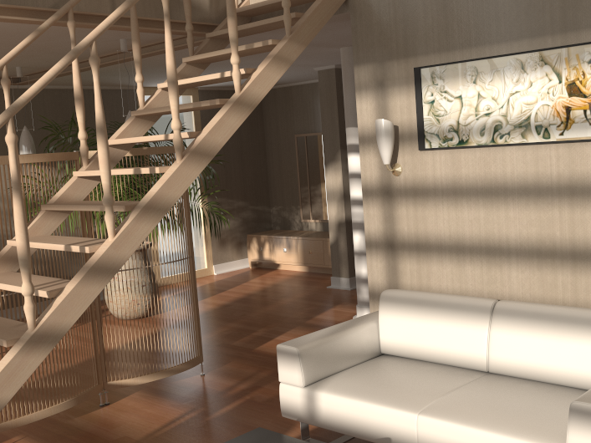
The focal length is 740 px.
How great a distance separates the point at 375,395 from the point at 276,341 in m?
2.69

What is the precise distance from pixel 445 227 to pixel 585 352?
125 centimetres

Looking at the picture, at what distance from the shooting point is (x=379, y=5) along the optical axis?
4.47m

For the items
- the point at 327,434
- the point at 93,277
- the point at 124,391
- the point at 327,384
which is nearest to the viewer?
the point at 93,277

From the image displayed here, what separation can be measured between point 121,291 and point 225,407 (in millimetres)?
2890

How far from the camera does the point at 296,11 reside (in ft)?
16.3

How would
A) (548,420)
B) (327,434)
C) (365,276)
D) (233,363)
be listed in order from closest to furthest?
(548,420) → (327,434) → (233,363) → (365,276)

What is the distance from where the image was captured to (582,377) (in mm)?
3291

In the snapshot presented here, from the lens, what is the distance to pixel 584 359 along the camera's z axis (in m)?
3.28

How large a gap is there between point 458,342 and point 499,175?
959 millimetres

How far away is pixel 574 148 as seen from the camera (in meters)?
3.70

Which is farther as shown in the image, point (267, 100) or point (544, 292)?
point (267, 100)

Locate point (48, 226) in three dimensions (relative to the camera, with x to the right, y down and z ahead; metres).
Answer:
(-1.39, 0.03, 4.28)

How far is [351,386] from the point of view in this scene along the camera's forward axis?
364 centimetres

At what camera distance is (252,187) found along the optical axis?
33.2 ft

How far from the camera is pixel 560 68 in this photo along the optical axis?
369cm

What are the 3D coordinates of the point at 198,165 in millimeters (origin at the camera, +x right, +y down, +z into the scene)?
(-496, -286, 3845)

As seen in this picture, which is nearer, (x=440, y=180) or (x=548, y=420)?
(x=548, y=420)

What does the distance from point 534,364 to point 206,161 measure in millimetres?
1920

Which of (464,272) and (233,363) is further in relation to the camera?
(233,363)

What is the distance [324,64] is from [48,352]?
5085 millimetres

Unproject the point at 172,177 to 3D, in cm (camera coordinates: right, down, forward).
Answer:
(-61, -22, 374)

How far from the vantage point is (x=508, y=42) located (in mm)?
3889
